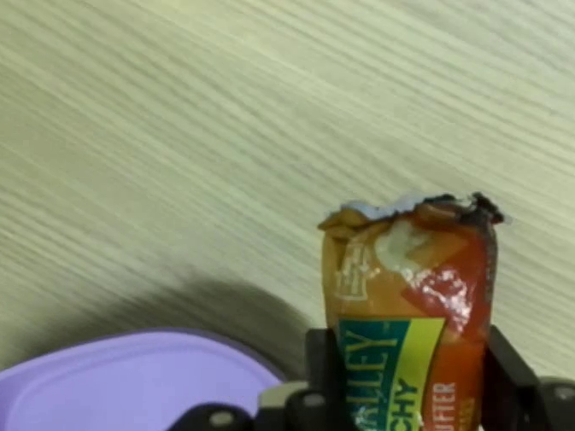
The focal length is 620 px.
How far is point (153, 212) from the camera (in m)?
0.265
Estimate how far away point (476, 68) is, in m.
0.226
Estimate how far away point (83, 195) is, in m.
0.268
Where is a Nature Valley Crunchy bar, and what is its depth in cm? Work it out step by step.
Location: (411, 250)
Opposite edges: (340, 349), (484, 349)
Span in pixels = 484 − 340 = 144 px
Real span ≈ 3.4 cm
Distance = focal length × real span ÷ span in pixels = 620 × 3.4 ÷ 144 = 14.6 cm
